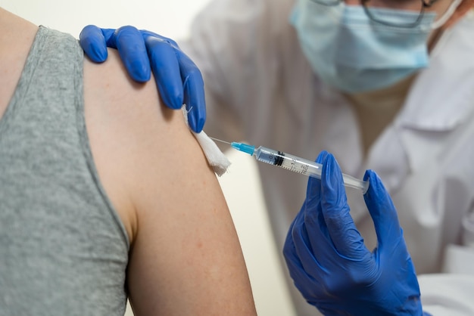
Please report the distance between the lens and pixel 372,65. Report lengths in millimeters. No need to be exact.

about 751 millimeters

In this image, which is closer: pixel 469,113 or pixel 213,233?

pixel 213,233

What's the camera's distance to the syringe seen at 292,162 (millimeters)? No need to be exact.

about 594 millimeters

